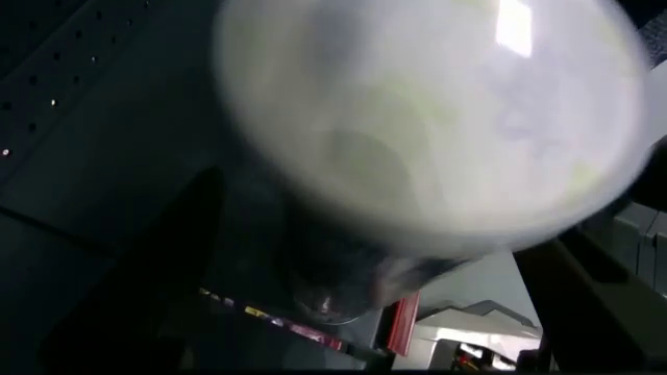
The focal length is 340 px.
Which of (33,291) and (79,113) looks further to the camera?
(79,113)

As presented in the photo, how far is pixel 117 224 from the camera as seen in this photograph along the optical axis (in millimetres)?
246

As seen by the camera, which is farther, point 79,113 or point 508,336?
point 508,336

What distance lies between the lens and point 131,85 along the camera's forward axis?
0.300 meters

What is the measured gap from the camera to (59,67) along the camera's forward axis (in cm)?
26.5

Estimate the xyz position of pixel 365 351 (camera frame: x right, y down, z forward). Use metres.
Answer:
(0.021, 0.102, 0.226)

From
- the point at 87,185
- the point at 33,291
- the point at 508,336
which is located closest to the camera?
the point at 33,291

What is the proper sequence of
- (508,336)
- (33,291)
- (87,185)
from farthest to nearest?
(508,336), (87,185), (33,291)

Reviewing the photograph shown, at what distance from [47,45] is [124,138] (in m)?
0.080

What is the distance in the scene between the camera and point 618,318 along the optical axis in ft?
0.236

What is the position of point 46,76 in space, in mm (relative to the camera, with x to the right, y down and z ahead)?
(-215, -89, 257)

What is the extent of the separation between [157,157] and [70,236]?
0.080m

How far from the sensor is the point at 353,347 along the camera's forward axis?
226mm

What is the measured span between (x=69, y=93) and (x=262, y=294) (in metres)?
0.227

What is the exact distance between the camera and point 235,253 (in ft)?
0.804

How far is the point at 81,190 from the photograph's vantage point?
9.96 inches

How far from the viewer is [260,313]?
23.1 cm

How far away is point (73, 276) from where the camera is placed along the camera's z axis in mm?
229

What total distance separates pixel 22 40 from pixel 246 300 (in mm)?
236

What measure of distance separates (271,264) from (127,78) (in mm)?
213

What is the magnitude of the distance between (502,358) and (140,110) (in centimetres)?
106.0

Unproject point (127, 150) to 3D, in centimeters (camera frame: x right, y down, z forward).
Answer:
(-16.2, -3.5, 27.1)
